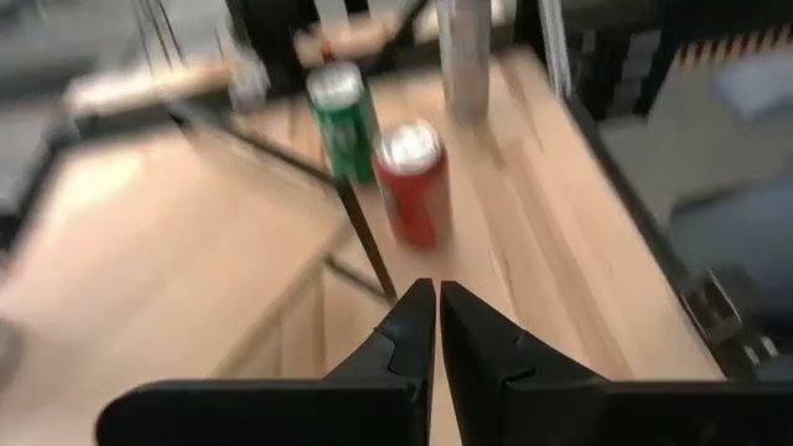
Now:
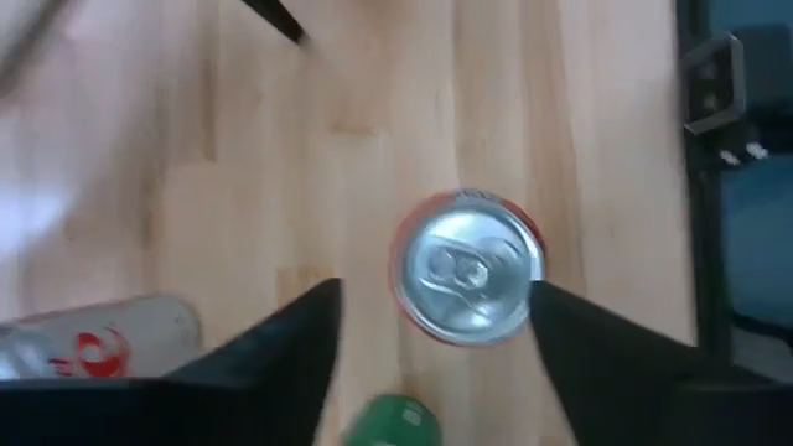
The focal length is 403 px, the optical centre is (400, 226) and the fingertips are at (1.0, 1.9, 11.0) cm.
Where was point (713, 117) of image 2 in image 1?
[721, 324]
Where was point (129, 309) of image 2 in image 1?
out of view
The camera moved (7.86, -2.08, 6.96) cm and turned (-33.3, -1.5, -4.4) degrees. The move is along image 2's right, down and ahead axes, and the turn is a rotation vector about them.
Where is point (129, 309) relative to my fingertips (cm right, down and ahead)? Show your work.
Match in image 1: out of view, so can't triangulate
Depth by eye ≈ 25.3 cm
Right of the camera ≈ -17.2 cm
Down from the camera ≈ 5.2 cm
From the fingertips = (right, down, depth) - fingertips = (-17.2, 5.2, 25.3) - (1.0, 1.9, 11.0) = (-18.2, 3.3, 14.3) cm
Between the fingers? no
